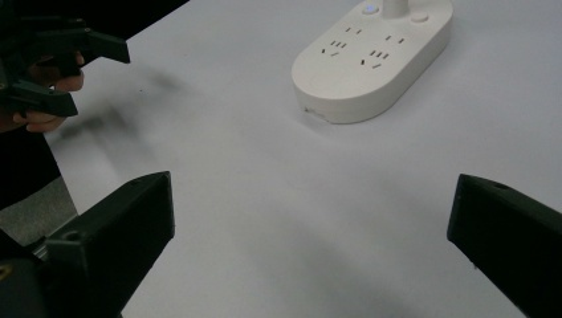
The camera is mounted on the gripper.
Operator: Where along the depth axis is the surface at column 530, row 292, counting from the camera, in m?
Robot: 0.068
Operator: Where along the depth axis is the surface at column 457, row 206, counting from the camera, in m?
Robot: 0.089
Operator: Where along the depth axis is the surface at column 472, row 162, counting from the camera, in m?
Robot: 0.198
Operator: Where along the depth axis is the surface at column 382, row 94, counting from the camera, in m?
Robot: 0.231
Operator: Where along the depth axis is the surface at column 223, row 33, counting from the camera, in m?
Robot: 0.420
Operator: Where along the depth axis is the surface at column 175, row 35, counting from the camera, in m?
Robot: 0.463
